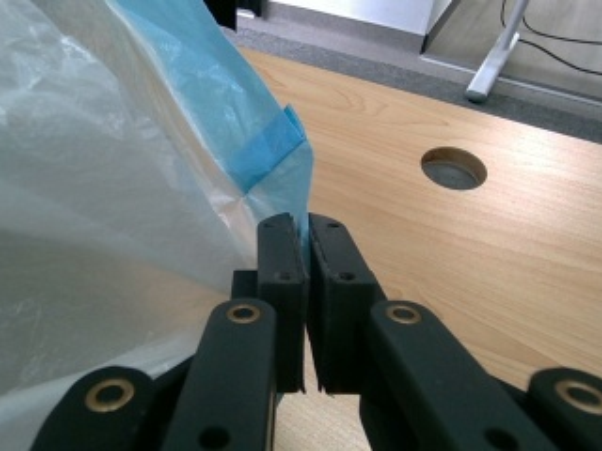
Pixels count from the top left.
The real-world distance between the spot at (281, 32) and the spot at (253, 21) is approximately 0.15 m.
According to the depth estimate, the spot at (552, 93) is 1.50 m from the camera.
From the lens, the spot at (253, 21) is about 1.78 m away.
